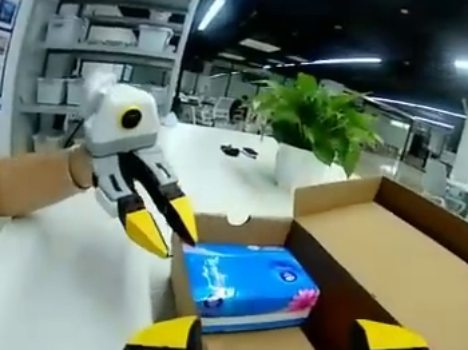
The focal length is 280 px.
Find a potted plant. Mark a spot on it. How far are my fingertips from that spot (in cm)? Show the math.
Where the fingertips would meet: pixel (290, 310), depth ~ 12.8 cm
Potted plant: pixel (321, 130), depth ~ 69.8 cm
Forward = object depth - fingertip depth = 69.8 - 12.8 = 57.0 cm
Right of the fingertips ~ 12.8 cm
Down from the fingertips ~ -22.4 cm
Total distance = sqrt(forward**2 + right**2 + down**2) = sqrt(57.0**2 + 12.8**2 + (-22.4)**2) = 62.6 cm
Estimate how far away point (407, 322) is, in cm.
19.6
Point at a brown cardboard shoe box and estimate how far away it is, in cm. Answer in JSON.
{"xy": [387, 257], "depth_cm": 28.5}
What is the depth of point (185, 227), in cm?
24.3
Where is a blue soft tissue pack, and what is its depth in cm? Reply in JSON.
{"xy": [248, 287], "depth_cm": 25.6}
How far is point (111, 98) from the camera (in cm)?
22.6
